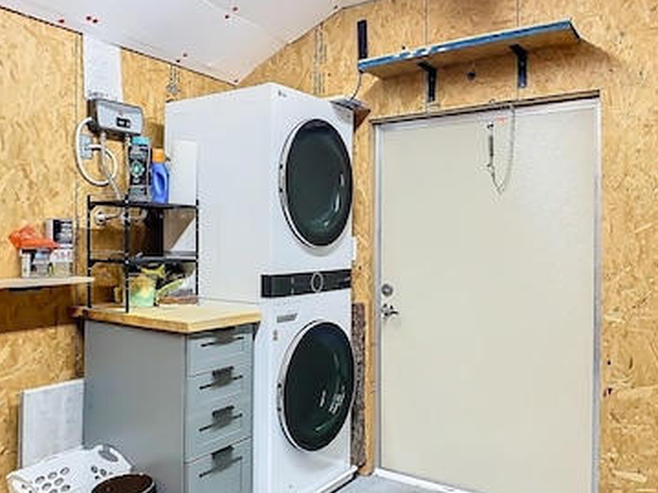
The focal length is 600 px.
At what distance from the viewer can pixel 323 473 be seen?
308cm

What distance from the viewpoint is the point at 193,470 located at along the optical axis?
2.41m

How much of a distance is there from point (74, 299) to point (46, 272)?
1.11 ft

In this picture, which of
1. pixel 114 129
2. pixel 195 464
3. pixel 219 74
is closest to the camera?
pixel 195 464

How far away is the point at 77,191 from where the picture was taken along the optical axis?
2.82 m

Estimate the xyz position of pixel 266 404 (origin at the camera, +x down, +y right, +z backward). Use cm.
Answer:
(72, -29, -272)

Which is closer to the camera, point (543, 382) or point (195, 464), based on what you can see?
point (195, 464)

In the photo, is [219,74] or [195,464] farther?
[219,74]

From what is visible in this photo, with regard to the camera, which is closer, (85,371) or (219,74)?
(85,371)

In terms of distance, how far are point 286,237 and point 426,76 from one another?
1176mm

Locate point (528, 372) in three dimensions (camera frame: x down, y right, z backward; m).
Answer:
(0.62, 0.97, -3.05)

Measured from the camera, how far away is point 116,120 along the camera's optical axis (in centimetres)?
291

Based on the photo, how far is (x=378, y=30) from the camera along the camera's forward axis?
10.9 ft

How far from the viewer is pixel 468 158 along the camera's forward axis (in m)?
3.19

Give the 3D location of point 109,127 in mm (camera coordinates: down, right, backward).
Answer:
(-591, -1094, -2873)

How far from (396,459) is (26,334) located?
2.07 meters

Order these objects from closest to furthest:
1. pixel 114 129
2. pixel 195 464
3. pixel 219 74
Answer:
pixel 195 464 → pixel 114 129 → pixel 219 74

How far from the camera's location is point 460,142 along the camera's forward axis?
3.20m

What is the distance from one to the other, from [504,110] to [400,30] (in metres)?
0.71

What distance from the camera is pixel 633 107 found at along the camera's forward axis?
2.75 metres

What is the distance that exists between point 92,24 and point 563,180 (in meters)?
2.37

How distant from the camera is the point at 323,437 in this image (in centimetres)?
299

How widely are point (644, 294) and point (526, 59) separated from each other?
3.93 feet
